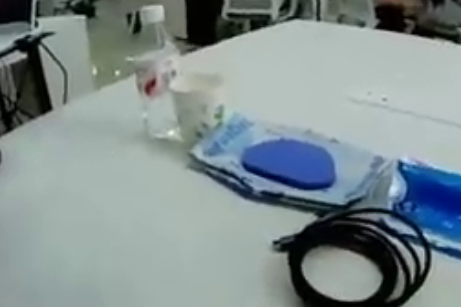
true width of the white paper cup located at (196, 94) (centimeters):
5.9
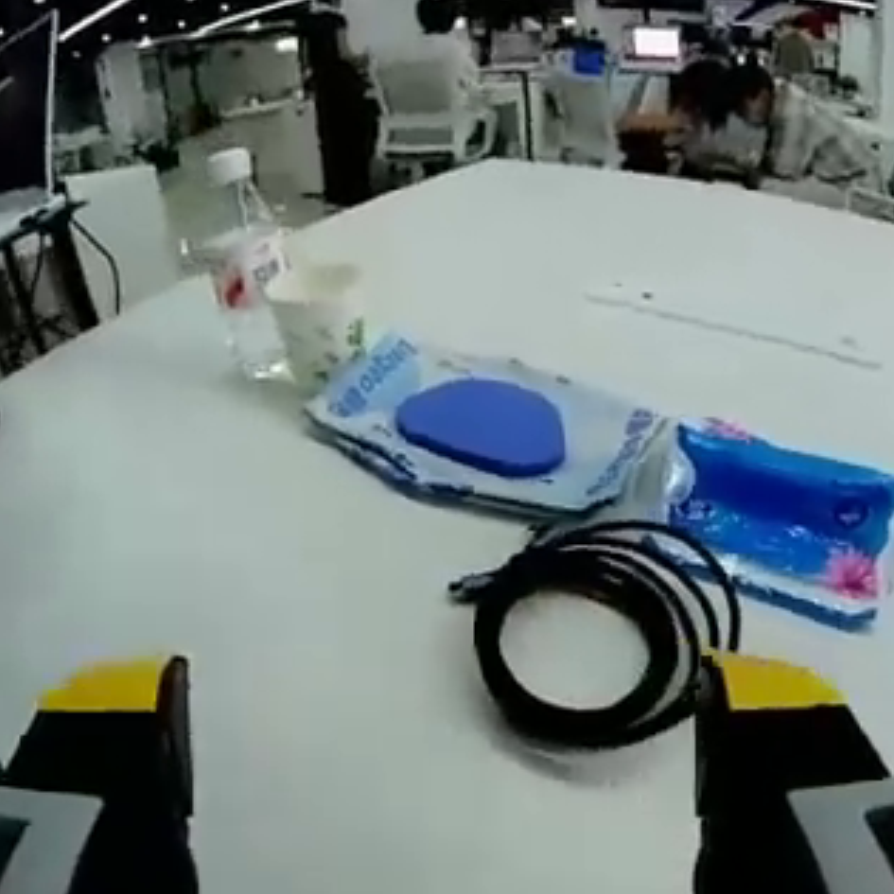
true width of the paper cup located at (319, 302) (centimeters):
6.0
